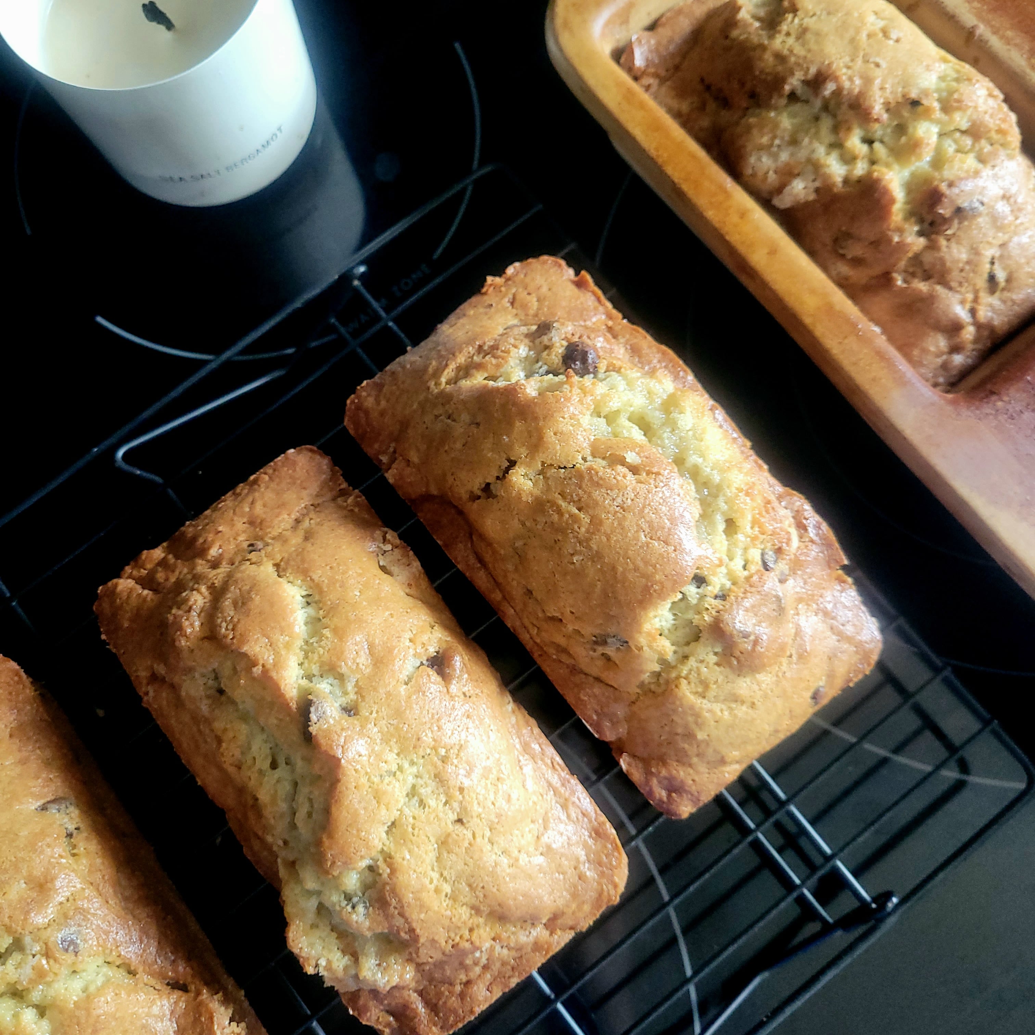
What would you say the width of the mini banana bread loaf located at x=619, y=527 is? The mini banana bread loaf located at x=619, y=527 has a width of 75 mm.
I need the length of the mini banana bread loaf located at x=619, y=527. The longest side of the mini banana bread loaf located at x=619, y=527 is approximately 135 mm.
Find the distance between the mini banana bread loaf located at x=619, y=527 and the camera. The picture puts the mini banana bread loaf located at x=619, y=527 at a depth of 293 mm.
